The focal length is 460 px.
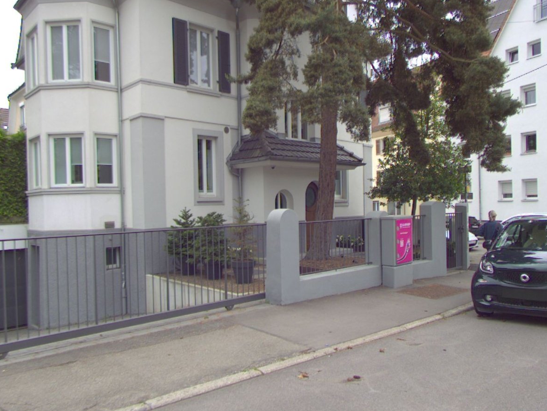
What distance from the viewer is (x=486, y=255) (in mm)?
7383

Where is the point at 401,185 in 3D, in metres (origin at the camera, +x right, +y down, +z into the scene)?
(4.24, -0.62, 15.51)

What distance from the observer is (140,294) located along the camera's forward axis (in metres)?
12.6

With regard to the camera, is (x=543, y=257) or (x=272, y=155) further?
(x=272, y=155)

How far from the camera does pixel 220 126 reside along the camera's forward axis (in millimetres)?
14304

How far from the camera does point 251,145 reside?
1402 cm

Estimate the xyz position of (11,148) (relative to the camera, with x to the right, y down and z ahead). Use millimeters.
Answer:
(-8338, -1743, 14317)

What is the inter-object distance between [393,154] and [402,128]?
10.7 ft

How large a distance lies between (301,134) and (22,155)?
9.48 metres

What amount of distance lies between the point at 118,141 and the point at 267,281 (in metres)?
7.57

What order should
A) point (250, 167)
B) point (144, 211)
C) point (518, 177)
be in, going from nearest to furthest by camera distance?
point (144, 211) → point (250, 167) → point (518, 177)

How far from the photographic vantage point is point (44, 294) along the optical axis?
41.2 ft

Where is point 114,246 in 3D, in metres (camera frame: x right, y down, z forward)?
(-4.68, 1.16, 13.36)

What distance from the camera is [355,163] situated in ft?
52.6

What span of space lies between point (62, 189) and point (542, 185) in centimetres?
2739

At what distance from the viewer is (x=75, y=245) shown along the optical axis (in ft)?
41.2

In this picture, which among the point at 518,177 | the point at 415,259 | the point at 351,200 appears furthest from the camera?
the point at 518,177

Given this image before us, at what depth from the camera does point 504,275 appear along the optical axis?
700 centimetres

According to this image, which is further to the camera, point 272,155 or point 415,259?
point 272,155

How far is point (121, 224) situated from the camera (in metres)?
13.2

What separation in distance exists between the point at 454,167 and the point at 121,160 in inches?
414

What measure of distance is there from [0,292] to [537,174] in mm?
29030

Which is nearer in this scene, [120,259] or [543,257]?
[543,257]
